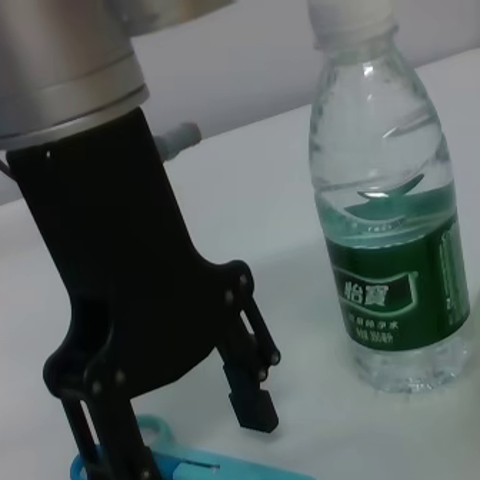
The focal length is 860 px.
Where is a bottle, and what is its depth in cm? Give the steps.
Pixel: (383, 177)
Opposite edges: (316, 203), (453, 181)
Span in pixels = √((453 − 316)² + (203 − 181)²) = 139 px
True span ≈ 5.7 cm
Depth = focal length × true span / span in pixels = 860 × 5.7 / 139 = 35.3 cm
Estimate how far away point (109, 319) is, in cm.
29.9
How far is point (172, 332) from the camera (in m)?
0.311
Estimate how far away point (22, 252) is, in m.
0.629
